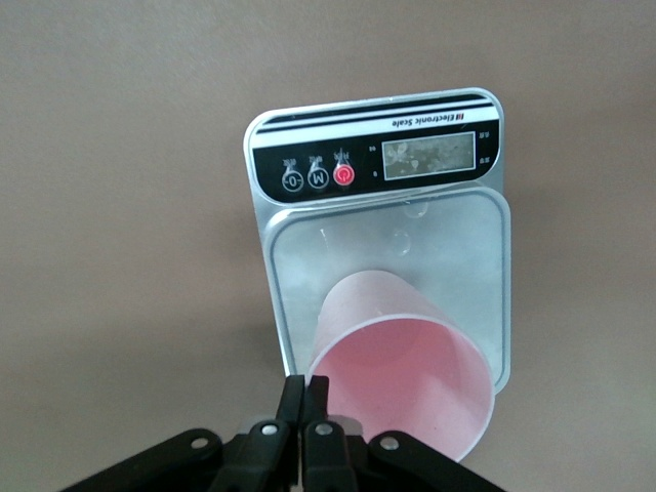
### depth of the pink cup at (400, 380)
(Unit: millimeters) Roughly is fine.
It's roughly 214 millimeters from the lens.

### Camera distance of the kitchen scale at (431, 154)? (Unit: millimeters) Roughly is fine.
About 229 millimeters from the camera.

### Depth check: which is nearer the camera, the point at (58, 420) or the point at (502, 442)?
The point at (58, 420) is closest.

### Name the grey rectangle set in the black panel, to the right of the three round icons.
It is the scale's display screen.

### How far away does the point at (85, 433) sit from the point where this was shot? (Unit: millimeters) Roughly is fine.
About 288 millimeters from the camera.

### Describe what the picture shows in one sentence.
A black gripper is at a pink cup tilted over the platform of a silver electronic scale on a plain brownish surface.

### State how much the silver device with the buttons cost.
The photo can't tell its price.

